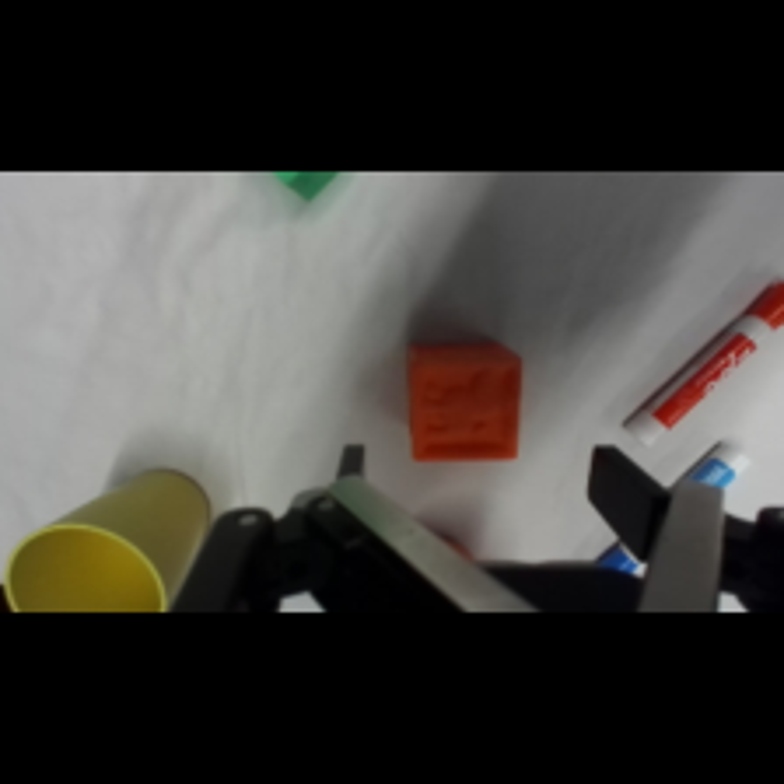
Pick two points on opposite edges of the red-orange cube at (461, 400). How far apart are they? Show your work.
Physical span ≈ 5.7 cm
Opposite edges: (411, 400), (519, 400)
Apparent span = 519 - 411 = 108 px
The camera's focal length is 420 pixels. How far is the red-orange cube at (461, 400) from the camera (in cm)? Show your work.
Depth = focal length × physical span / apparent span = 420 × 5.7 / 108 = 22.2 cm
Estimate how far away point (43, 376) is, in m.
0.269
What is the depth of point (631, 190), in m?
0.239
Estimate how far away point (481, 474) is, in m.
0.287
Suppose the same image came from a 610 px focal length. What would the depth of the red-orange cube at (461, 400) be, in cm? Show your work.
Depth = focal length × physical span / apparent span = 610 × 5.7 / 108 = 32.2 cm
